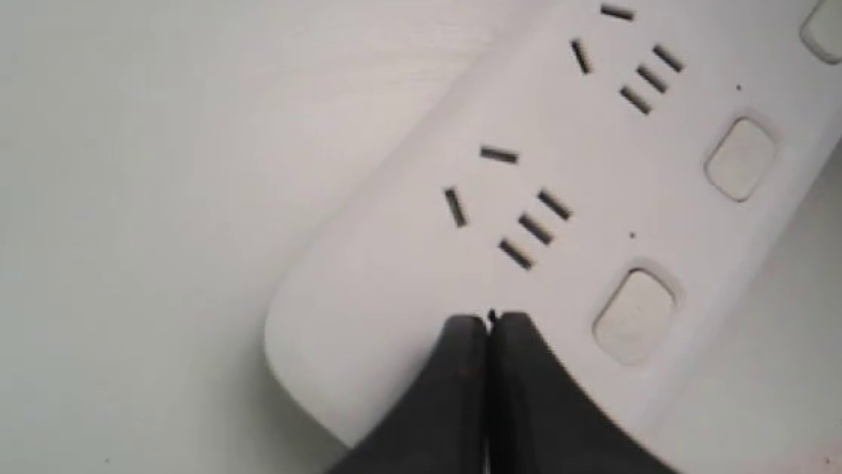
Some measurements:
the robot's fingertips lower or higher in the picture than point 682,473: higher
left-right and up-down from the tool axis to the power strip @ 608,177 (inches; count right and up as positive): 1.0, 0.9
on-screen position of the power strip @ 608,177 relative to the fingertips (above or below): above
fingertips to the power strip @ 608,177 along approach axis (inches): 1.7
